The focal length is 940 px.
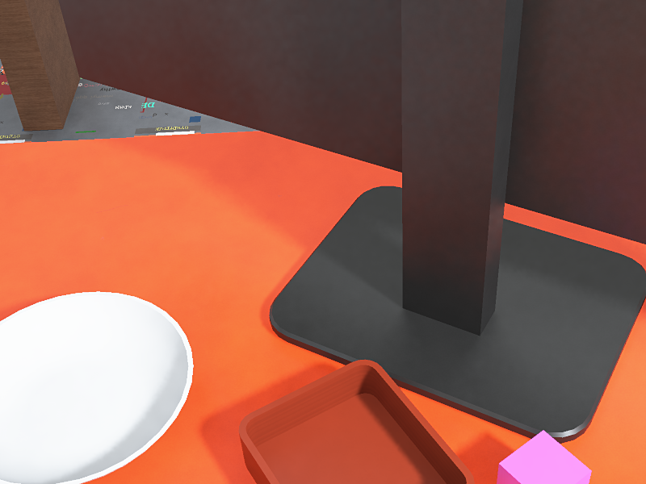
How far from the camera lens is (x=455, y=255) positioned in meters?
0.570

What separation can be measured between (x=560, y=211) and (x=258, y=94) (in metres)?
0.205

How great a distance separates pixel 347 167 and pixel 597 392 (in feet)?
0.932

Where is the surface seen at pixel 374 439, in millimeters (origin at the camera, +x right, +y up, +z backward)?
(30, -117, -558)

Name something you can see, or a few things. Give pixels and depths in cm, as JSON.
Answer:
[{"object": "bowl", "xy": [87, 385], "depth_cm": 60.0}, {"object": "monitor", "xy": [467, 154], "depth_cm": 51.6}]

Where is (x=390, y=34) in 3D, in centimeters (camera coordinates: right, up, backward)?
(3.8, 11.6, -52.5)

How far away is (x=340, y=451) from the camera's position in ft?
1.815

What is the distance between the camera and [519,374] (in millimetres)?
579

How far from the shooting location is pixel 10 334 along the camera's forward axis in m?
0.613

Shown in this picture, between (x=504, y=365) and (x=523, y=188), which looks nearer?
(x=523, y=188)

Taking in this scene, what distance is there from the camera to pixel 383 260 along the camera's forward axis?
0.661m

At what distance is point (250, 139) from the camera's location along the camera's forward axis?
31.25 inches

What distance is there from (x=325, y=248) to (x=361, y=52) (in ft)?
0.571

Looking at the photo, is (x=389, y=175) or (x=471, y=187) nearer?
(x=471, y=187)

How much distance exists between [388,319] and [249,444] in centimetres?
13.9

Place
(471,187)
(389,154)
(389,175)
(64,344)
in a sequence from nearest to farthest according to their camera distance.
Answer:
1. (471,187)
2. (389,154)
3. (64,344)
4. (389,175)

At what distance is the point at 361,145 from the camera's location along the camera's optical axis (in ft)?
1.935

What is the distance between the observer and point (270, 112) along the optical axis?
613mm
